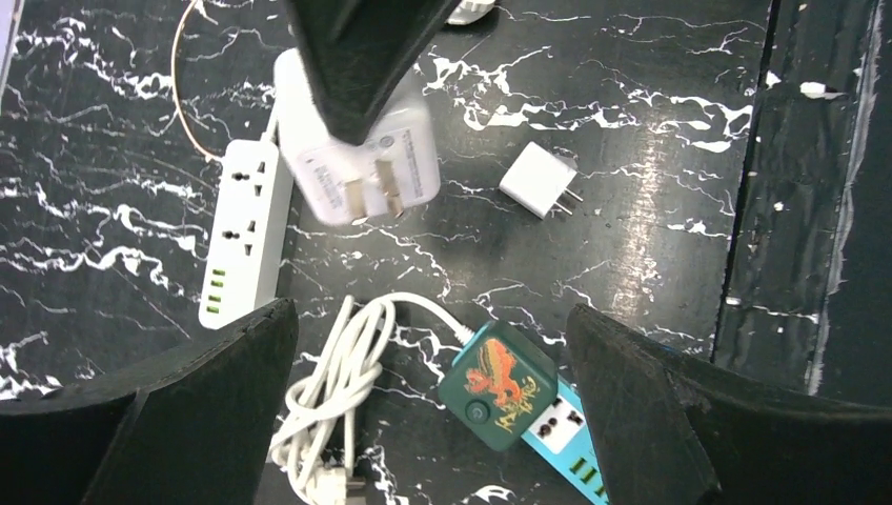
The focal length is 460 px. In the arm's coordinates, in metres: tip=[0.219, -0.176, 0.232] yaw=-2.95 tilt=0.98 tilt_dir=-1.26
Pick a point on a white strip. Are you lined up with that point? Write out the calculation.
White strip: pixel (244, 237)
Where the gripper would land if it went straight down: (478, 303)
Gap right in the image ≈ -0.190 m
Gap up in the image ≈ 0.053 m
Image right, in the arm's axes = (cos(yaw), sin(yaw)) = (cos(-2.95), sin(-2.95)) = (-0.982, -0.190)
Image up, in the arm's axes = (-sin(yaw), cos(yaw)) = (0.190, -0.982)
Move = gap right · image right + gap up · image up = -0.190 · (-0.982, -0.190) + 0.053 · (0.190, -0.982) = (0.197, -0.016) m
Target = tip + move = (0.219, -0.176) + (0.197, -0.016) = (0.416, -0.192) m
Length of the move = √(0.197² + (-0.016)²) = 0.198 m
Lined up (within 0.02 m)? 0.198 ≥ 0.02, so no
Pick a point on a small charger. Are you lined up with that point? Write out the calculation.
Small charger: pixel (539, 179)
Where the gripper would land if it went straight down: (478, 303)
Gap right in the image ≈ 0.046 m
Gap up in the image ≈ 0.091 m
Image right, in the arm's axes = (cos(yaw), sin(yaw)) = (cos(-2.95), sin(-2.95)) = (-0.982, -0.190)
Image up, in the arm's axes = (-sin(yaw), cos(yaw)) = (0.190, -0.982)
Move = gap right · image right + gap up · image up = 0.046 · (-0.982, -0.190) + 0.091 · (0.190, -0.982) = (-0.028, -0.098) m
Target = tip + move = (0.219, -0.176) + (-0.028, -0.098) = (0.191, -0.274) m
Length of the move = √((-0.028)² + (-0.098)²) = 0.102 m
Lined up (within 0.02 m)? 0.102 ≥ 0.02, so no
